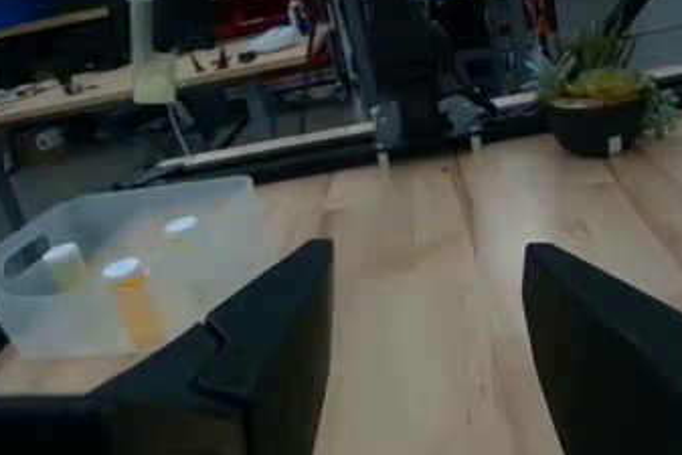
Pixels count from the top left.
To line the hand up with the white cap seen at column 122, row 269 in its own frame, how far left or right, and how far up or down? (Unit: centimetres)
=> Left by 19.5 centimetres, down by 17.4 centimetres.
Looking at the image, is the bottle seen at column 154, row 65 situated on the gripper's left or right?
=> Left.
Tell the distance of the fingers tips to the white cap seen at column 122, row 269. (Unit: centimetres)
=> 40.8 centimetres.
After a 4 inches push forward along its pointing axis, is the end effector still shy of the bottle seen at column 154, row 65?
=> Yep.
